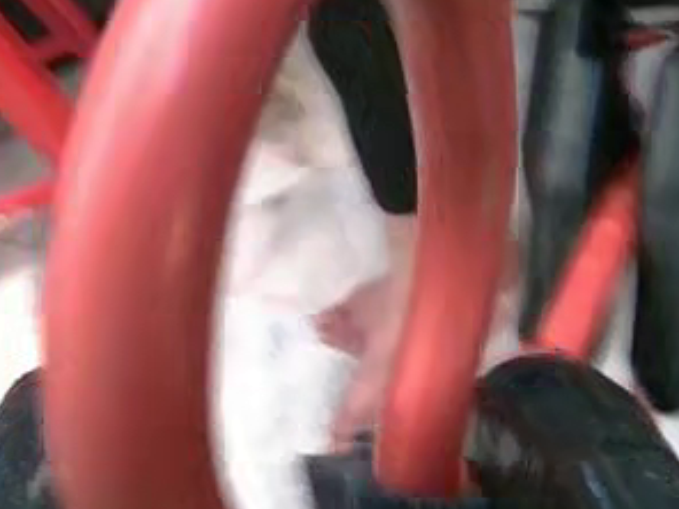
**How do the hook @ (141, 214) and the surface at (570, 429) compare, which is closer to the camera?**
hook @ (141, 214)

**If I drew a straight line from the surface at (489, 186) to the hook @ (141, 214), how long would it be? [cm]**
3.5

**camera to the surface at (466, 166) distance pls
[cm]**
8.0

**How much is the distance from the surface at (358, 276) to the surface at (177, 464)? [cm]**
103.3

**How big is the depth gap between the surface at (489, 186) and the surface at (177, 464)? [cm]**
2.2

**Which is nearer to us in this shot, the surface at (285, 216) or the surface at (670, 333)?**
surface at (670, 333)

**What is the direct line distance between the surface at (670, 333) and the surface at (570, 429)? [cm]**
9.0

**Taking 240 cm as the threshold, is the surface at (358, 276) beyond it from the camera?**
No.

